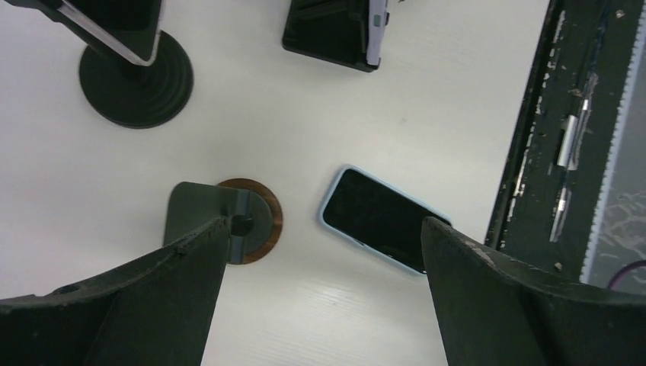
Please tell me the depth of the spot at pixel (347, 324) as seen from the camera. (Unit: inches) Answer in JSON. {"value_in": 14.7}
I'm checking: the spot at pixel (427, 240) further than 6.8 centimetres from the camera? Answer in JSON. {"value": true}
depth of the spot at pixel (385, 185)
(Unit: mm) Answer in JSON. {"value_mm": 376}
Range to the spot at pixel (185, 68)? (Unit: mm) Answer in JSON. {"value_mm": 354}
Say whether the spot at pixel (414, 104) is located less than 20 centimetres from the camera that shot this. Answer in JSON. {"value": false}
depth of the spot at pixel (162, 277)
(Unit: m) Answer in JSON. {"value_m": 0.088}
